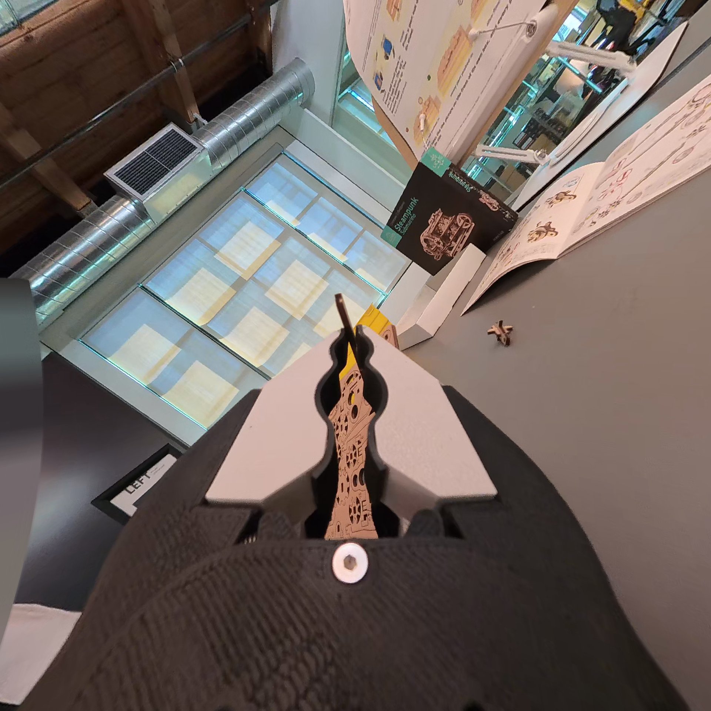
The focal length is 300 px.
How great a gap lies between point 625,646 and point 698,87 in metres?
0.37

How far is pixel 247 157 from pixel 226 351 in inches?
87.92

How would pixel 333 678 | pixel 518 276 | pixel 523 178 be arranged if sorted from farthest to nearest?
pixel 523 178, pixel 518 276, pixel 333 678

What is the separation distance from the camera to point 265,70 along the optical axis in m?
3.24

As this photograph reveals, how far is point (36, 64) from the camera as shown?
1891 millimetres

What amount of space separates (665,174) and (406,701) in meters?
0.29

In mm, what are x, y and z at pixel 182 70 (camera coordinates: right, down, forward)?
(-1372, -2263, 2369)

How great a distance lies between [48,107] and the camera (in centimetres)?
207.4

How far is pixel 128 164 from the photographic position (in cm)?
221.8

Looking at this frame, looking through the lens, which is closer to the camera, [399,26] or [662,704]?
[662,704]

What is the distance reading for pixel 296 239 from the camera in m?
3.40

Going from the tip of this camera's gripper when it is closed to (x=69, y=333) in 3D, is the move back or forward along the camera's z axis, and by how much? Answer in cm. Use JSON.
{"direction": "forward", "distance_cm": 251.6}

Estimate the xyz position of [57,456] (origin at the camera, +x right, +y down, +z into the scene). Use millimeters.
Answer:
(-1249, 421, 1250)

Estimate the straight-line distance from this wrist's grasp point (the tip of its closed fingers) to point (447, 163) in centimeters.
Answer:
41.8

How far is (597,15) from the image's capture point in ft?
12.96

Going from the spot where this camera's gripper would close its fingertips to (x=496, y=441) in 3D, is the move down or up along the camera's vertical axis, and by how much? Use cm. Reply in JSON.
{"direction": "down", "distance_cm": 3.5}

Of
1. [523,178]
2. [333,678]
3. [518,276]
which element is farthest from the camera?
[523,178]

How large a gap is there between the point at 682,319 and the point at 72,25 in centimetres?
339.7

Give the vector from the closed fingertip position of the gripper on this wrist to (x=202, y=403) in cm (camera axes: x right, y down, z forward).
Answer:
(-145.4, 47.2, 267.6)

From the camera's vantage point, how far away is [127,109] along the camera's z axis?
8.191 feet

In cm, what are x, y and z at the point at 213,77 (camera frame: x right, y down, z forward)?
(-139.0, -273.1, 292.7)

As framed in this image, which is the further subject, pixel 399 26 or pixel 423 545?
pixel 399 26

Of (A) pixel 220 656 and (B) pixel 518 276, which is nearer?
(A) pixel 220 656

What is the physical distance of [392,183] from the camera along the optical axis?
3300mm

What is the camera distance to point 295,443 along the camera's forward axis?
0.08 meters

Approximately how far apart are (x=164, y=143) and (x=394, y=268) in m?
2.40

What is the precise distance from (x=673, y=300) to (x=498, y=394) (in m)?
0.10
